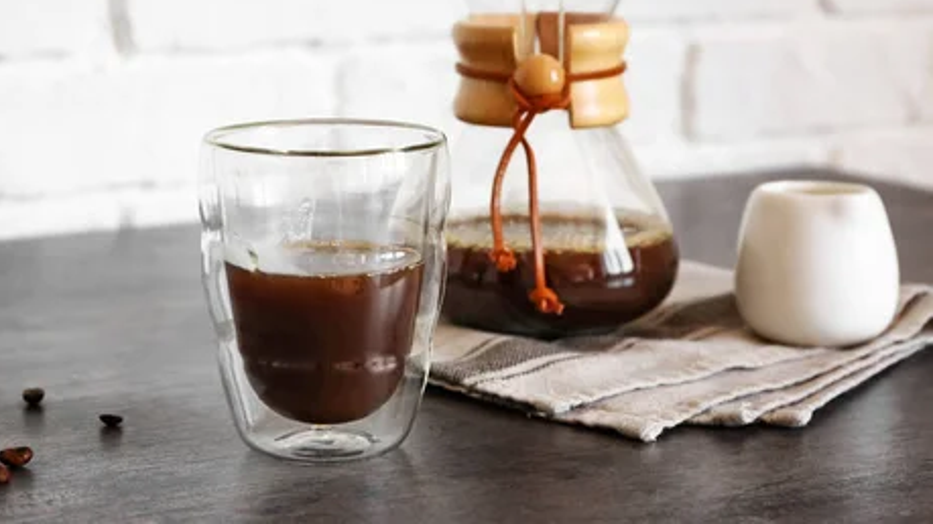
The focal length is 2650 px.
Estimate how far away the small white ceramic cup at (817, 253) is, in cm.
110.4
